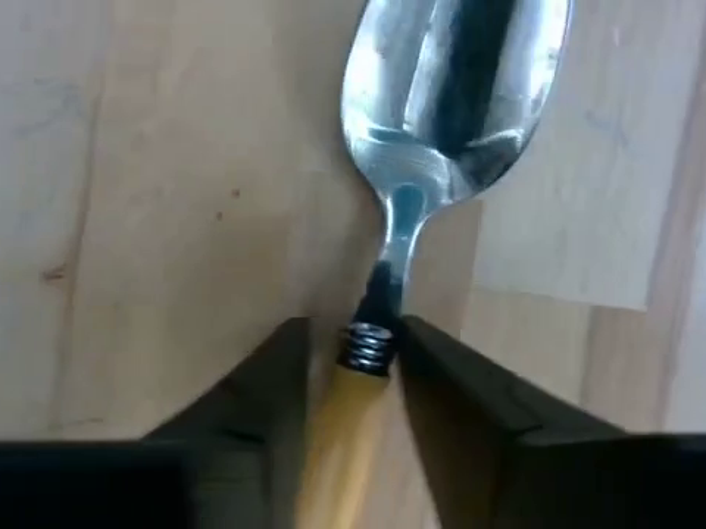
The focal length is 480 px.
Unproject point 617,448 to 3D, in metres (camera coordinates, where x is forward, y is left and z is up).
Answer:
(0.046, -0.024, -0.017)

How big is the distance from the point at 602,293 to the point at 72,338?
115 millimetres

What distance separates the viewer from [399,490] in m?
0.109

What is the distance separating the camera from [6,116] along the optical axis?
89mm

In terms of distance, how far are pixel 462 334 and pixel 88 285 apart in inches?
3.15

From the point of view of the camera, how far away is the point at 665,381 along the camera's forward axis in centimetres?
11.6

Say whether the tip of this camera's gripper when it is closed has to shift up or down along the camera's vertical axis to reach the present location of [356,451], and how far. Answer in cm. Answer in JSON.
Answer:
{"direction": "down", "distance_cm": 2.0}

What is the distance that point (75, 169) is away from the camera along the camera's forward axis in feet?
0.301

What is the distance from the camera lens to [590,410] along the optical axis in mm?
114

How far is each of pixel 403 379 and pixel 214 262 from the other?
0.157 ft

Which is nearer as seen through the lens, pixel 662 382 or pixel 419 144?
pixel 419 144

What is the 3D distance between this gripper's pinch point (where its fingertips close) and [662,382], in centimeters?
7.0

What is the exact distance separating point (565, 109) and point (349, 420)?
8.0 cm

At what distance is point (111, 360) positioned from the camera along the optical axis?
0.317 feet

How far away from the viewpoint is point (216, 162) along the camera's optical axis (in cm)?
9.6

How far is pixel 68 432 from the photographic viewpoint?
97 mm

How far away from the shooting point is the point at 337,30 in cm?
9.6

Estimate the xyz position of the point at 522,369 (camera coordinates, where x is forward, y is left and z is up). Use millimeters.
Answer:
(110, -38, -24)

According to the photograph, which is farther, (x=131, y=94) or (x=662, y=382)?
(x=662, y=382)

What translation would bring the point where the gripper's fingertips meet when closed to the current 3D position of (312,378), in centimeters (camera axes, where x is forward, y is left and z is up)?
(-0.7, 1.1, -0.7)

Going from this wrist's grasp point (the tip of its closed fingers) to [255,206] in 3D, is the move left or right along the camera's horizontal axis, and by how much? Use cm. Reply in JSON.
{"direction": "left", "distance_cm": 2.3}

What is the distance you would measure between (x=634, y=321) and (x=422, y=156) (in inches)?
2.52

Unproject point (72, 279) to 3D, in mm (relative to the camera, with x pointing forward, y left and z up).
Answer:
(94, 58, -3)

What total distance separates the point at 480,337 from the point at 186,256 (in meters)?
0.066
